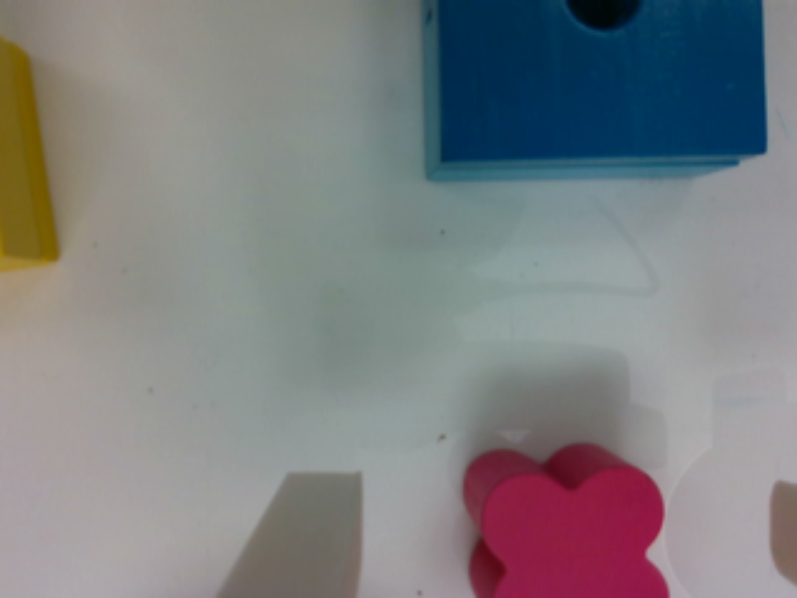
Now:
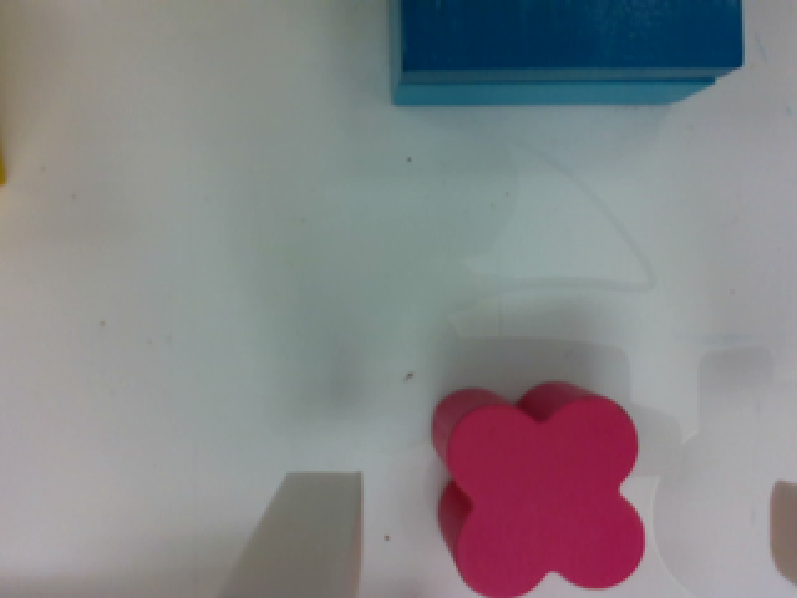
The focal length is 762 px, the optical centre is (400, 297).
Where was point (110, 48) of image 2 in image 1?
[161, 128]
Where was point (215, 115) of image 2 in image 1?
[260, 191]
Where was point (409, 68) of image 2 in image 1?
[446, 159]
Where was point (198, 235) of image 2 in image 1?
[243, 304]
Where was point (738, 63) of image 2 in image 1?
[762, 150]
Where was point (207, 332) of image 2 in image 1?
[252, 396]
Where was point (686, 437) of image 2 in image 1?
[707, 495]
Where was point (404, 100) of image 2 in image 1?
[440, 178]
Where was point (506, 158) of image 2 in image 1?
[536, 229]
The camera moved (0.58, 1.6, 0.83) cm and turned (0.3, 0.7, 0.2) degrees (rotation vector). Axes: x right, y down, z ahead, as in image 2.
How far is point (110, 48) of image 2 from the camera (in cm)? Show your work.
Same point in image 1: (161, 128)
Lens distortion: small
Corrected for the turn = (161, 128) rotated by (-0.3, -0.7, -0.2) degrees = (150, 132)
Shift in y = 132 − 48 = 84 px
Pixels from centre = 132 − 297 = -165 px
Depth = (focal length × move down − pixels from centre × move ahead) / shift = (762 × 1.6 − (-165) × 0.83) / 84 = (1219.2 − (-136.95)) / 84 = 1356.15 / 84 = 16.1 cm
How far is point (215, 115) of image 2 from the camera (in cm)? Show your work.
Same point in image 1: (260, 191)
Lens distortion: small
Corrected for the turn = (260, 191) rotated by (-0.3, -0.7, -0.2) degrees = (250, 195)
Shift in y = 195 − 115 = 80 px
Pixels from centre = 195 − 297 = -102 px
Depth = (focal length × move down − pixels from centre × move ahead) / shift = (762 × 1.6 − (-102) × 0.83) / 80 = (1219.2 − (-84.66)) / 80 = 1303.86 / 80 = 16.3 cm
